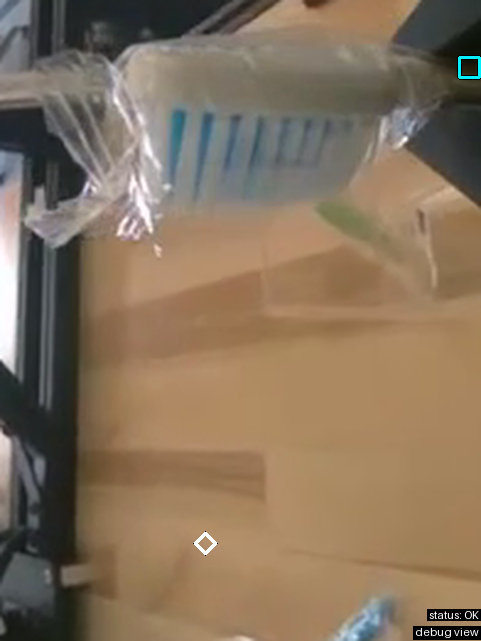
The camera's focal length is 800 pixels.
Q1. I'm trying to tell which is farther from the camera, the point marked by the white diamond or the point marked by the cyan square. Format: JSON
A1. {"value": "point marked by the white diamond"}

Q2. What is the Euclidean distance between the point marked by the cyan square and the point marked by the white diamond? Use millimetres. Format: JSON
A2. {"value_mm": 390}

